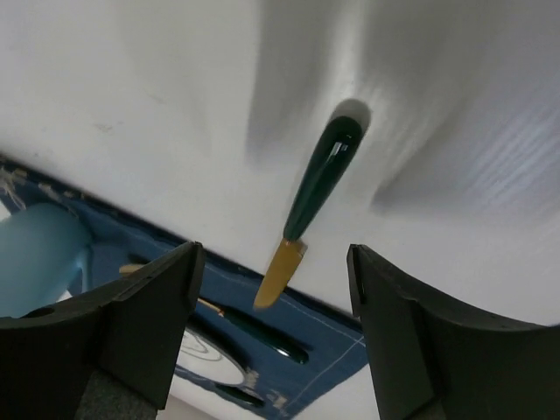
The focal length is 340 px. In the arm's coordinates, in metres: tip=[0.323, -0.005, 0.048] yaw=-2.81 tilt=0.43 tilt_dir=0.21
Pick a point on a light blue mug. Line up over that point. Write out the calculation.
Light blue mug: at (45, 251)
Spot straight below the gripper: (298, 211)
Gap right in the picture ≈ -0.202 m
Gap up in the picture ≈ -0.102 m
Picture right, in the arm's axes = (cos(yaw), sin(yaw)) = (cos(-2.81), sin(-2.81)) = (-0.946, -0.326)
Picture up, in the arm's axes = (-sin(yaw), cos(yaw)) = (0.326, -0.946)
Move = gap right * picture right + gap up * picture up = -0.202 * (-0.946, -0.326) + (-0.102) * (0.326, -0.946) = (0.158, 0.162) m
New position = tip + move = (0.323, -0.005) + (0.158, 0.162) = (0.481, 0.157) m
Length of the move = sqrt(0.158^2 + 0.162^2) = 0.226 m
Lined up already (within 0.02 m)? 0.226 >= 0.02, so no
